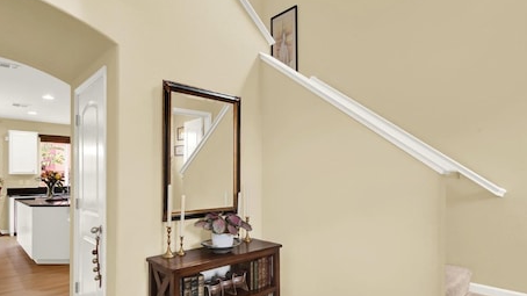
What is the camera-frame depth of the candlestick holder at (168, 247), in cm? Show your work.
Opposite edges: (168, 226), (168, 258)
Actual size parallel to the image plane ≈ 22.5 cm
Size in pixels = 258 - 226 = 32 px
Focal length ≈ 320 px
Distance from the camera = focal length * actual size / size in pixels = 320 * 22.5 / 32 = 225.0 cm
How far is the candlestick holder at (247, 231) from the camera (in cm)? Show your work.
Opposite edges: (247, 216), (247, 243)
Actual size parallel to the image plane ≈ 22.9 cm
Size in pixels = 243 - 216 = 27 px
Distance from the camera = focal length * actual size / size in pixels = 320 * 22.9 / 27 = 271.4 cm
